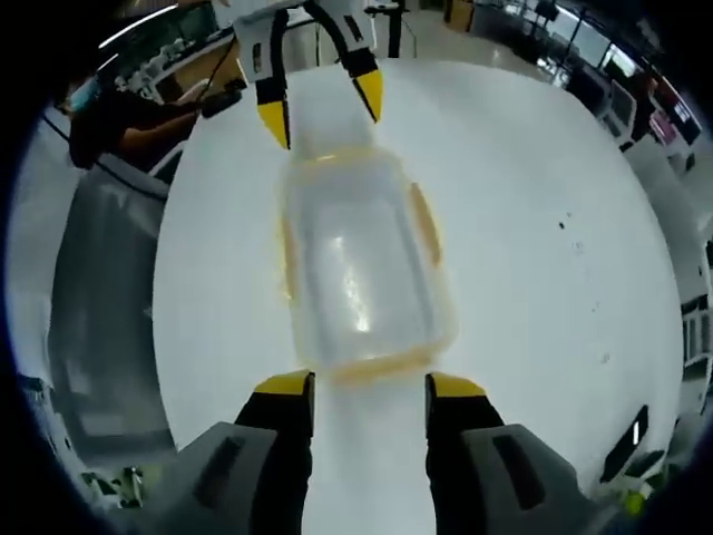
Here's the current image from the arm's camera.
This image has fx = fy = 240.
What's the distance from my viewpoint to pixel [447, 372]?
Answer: 7.9 in
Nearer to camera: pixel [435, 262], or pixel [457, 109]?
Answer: pixel [435, 262]
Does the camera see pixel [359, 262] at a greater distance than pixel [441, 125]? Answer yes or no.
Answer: no
